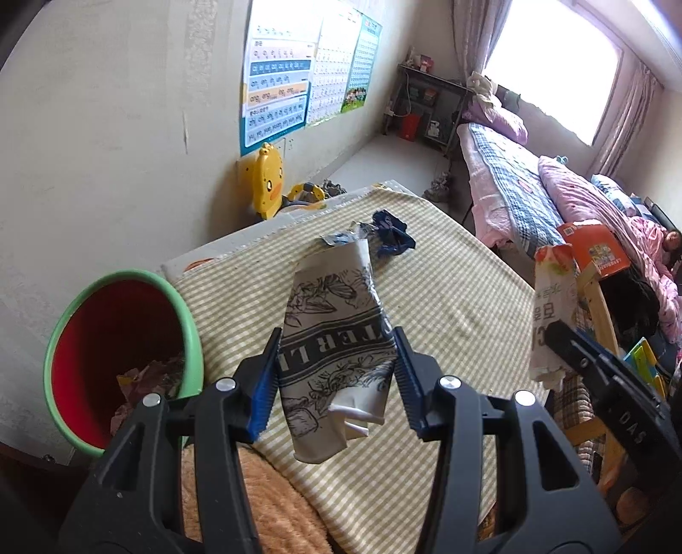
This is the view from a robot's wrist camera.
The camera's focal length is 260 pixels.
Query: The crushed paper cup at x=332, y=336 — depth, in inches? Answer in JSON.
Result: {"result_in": 3.8}
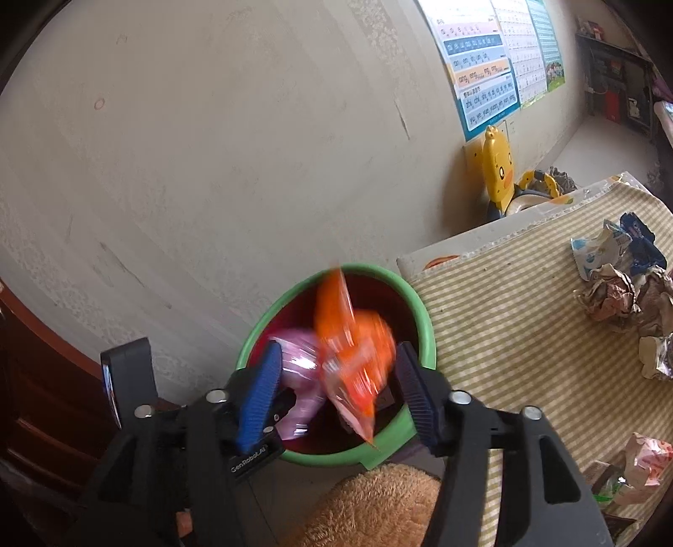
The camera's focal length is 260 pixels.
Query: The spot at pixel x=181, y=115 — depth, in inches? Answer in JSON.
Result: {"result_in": 10.6}
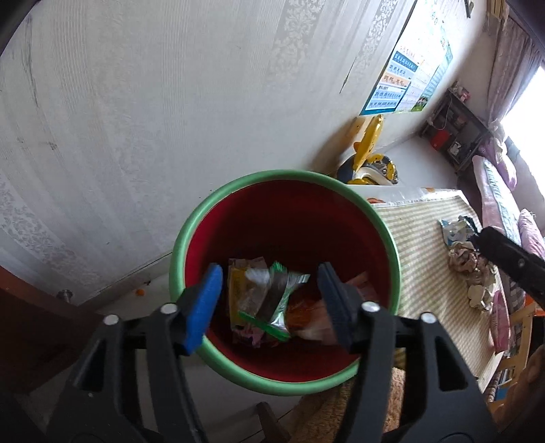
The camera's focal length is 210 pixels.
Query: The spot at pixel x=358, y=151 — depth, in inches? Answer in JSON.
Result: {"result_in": 26.8}
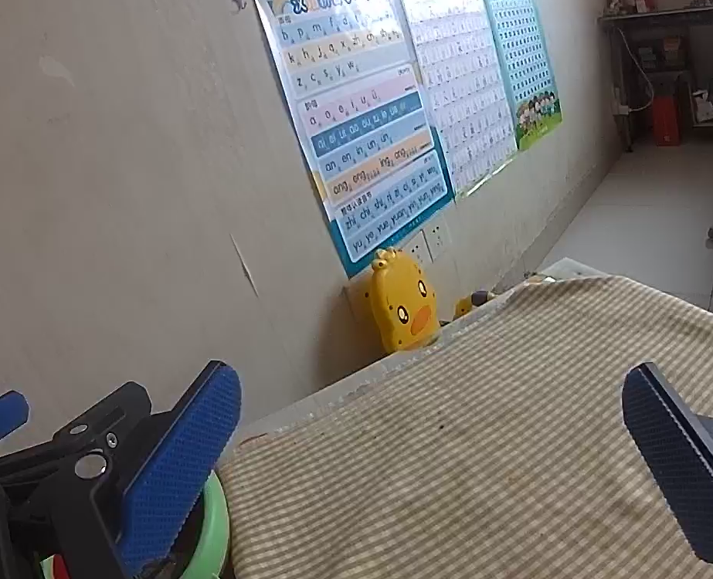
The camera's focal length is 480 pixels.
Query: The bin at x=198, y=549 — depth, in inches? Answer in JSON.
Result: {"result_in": 14.2}
